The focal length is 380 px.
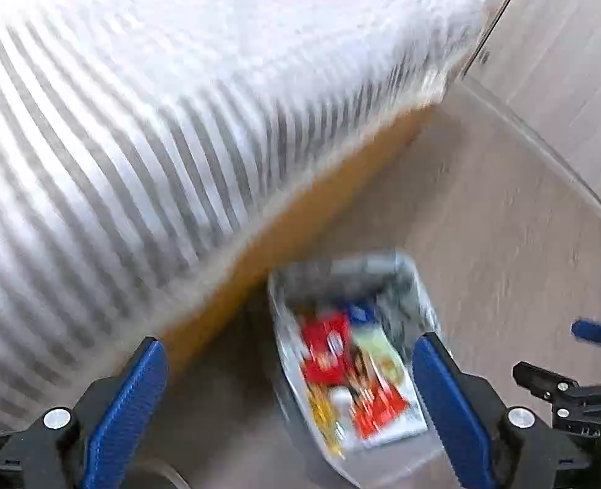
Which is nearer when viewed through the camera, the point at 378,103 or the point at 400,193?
the point at 378,103

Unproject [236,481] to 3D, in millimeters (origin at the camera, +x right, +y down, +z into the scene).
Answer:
(-90, 344, 473)

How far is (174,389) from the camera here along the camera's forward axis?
0.52 metres

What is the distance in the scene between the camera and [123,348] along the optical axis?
0.19m

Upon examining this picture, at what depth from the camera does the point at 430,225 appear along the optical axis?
32.76 inches

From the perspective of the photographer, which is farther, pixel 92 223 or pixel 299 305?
pixel 299 305

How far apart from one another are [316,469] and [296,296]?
0.900 ft

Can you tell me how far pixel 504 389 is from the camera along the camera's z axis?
66.0 centimetres

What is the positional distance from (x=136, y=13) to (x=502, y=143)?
123.5 centimetres

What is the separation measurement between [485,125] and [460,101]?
12.4cm

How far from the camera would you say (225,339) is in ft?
1.91

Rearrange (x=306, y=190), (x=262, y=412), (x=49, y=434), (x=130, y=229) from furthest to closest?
1. (x=262, y=412)
2. (x=306, y=190)
3. (x=130, y=229)
4. (x=49, y=434)

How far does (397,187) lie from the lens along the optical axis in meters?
0.86

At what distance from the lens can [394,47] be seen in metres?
0.29

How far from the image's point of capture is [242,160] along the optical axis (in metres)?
0.20

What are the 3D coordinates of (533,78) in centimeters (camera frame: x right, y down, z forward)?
(79.3, -55.6, 102.3)

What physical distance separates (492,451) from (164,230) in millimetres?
157

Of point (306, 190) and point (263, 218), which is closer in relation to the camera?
point (263, 218)

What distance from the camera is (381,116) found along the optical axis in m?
0.34

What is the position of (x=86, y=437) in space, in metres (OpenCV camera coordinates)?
(-0.046, 0.042, 0.065)

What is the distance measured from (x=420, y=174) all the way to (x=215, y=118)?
0.82 metres

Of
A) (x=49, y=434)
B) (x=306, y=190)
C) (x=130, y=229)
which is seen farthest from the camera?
(x=306, y=190)

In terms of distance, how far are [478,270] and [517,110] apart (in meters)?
0.73
